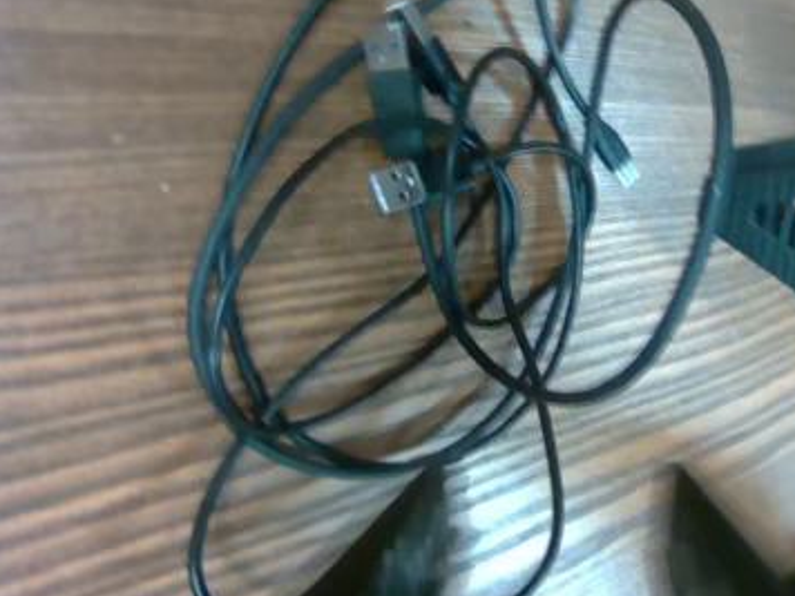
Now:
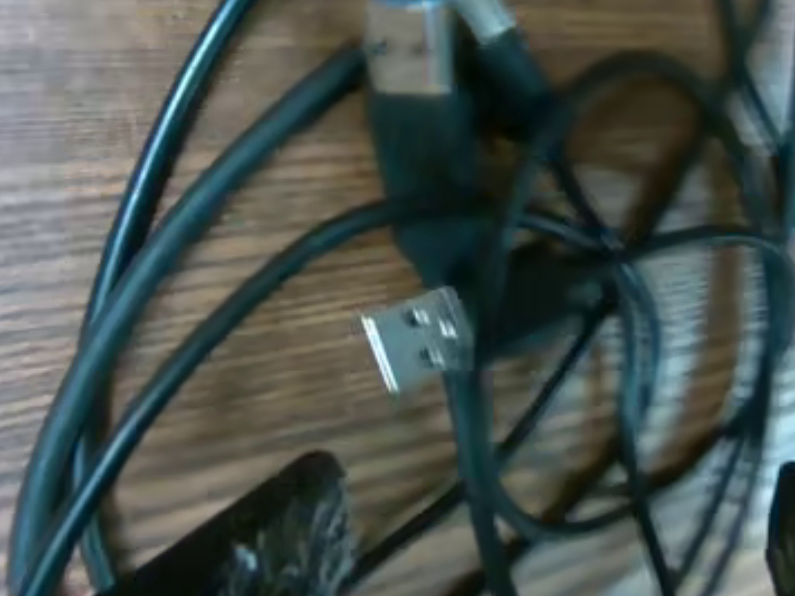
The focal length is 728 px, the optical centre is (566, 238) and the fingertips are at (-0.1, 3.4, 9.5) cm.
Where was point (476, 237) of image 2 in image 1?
[422, 140]
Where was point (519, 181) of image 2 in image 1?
[442, 114]
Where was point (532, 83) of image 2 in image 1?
[445, 67]
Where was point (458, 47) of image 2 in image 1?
[411, 45]
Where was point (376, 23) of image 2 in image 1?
[370, 35]
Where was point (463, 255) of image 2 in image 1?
[413, 153]
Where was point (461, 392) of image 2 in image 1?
[420, 215]
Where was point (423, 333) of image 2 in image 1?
[400, 184]
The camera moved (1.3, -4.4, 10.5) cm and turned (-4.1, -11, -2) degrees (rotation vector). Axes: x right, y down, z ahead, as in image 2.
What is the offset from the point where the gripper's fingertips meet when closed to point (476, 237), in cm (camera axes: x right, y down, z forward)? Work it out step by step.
Match in image 1: (422, 140)
Lens distortion: small
Without the rotation = (422, 140) rotated by (4.1, 11, 2) degrees = (567, 86)
Parallax in y = 86 - 237 = -151 px
Pixels from centre = 86 - 238 = -152 px
Depth = (focal length * move down - pixels from centre * move ahead) / parallax = (728 * (-4.4) - (-152) * 10.5) / (-151) = (-3203.2 - (-1596)) / (-151) = -1607.2 / (-151) = 10.6 cm
Right of the camera = (x - centre x) * depth / focal length = (476 - 566) * 10.6 / 728 = -1.3 cm
Down from the camera = (y - centre y) * depth / focal length = (237 - 238) * 10.6 / 728 = 0.0 cm
Offset = (right, down, depth) - fingertips = (-1.3, 0.0, 10.6) - (-0.1, 3.4, 9.5) = (-1.2, -3.4, 1.1) cm
Is that point where the fingertips would close? no
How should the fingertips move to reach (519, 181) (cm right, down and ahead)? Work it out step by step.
Match in image 1: (442, 114)
Lens distortion: small
Without the rotation = (442, 114) rotated by (4.1, 11, 2) degrees = (587, 60)
Parallax in y = 60 - 181 = -121 px
Pixels from centre = 60 - 238 = -178 px
Depth = (focal length * move down - pixels from centre * move ahead) / parallax = (728 * (-4.4) - (-178) * 10.5) / (-121) = (-3203.2 - (-1869)) / (-121) = -1334.2 / (-121) = 11.0 cm
Right of the camera = (x - centre x) * depth / focal length = (519 - 566) * 11.0 / 728 = -0.7 cm
Down from the camera = (y - centre y) * depth / focal length = (181 - 238) * 11.0 / 728 = -0.9 cm
Offset = (right, down, depth) - fingertips = (-0.7, -0.9, 11.0) - (-0.1, 3.4, 9.5) = (-0.6, -4.3, 1.5) cm
Is that point where the fingertips would close? no
